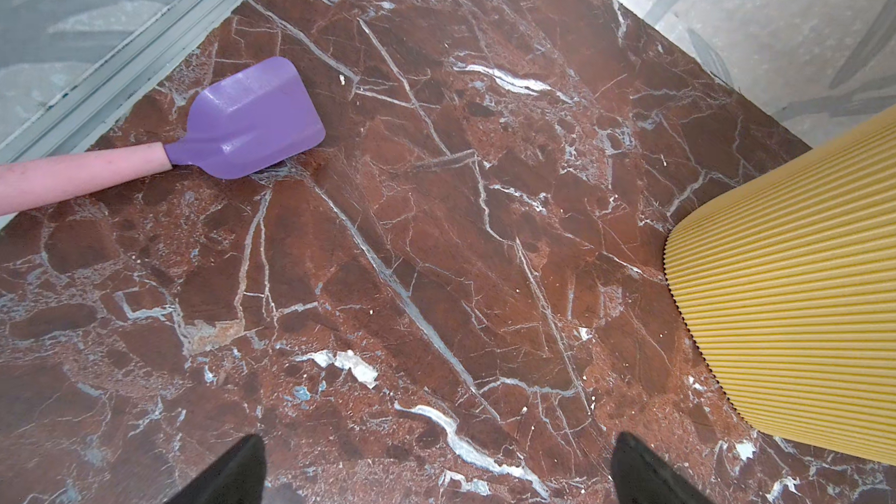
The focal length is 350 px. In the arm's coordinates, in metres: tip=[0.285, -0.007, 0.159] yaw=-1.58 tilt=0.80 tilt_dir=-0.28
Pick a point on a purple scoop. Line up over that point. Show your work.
Purple scoop: at (255, 123)
Where the gripper would land: (374, 408)
Error right in the picture ~ -0.093 m
Error up in the picture ~ 0.175 m
Picture right, in the arm's axes = (cos(yaw), sin(yaw)) = (cos(-1.58), sin(-1.58)) = (-0.009, -1.000)
Picture up, in the arm's axes = (-sin(yaw), cos(yaw)) = (1.000, -0.009)
Move = error right * picture right + error up * picture up = -0.093 * (-0.009, -1.000) + 0.175 * (1.000, -0.009) = (0.176, 0.091) m
Goal = tip + move = (0.285, -0.007) + (0.176, 0.091) = (0.461, 0.084) m
Distance to move = sqrt(0.176**2 + 0.091**2) = 0.198 m
Lined up before moving (within 0.02 m)? 0.198 >= 0.02, so no
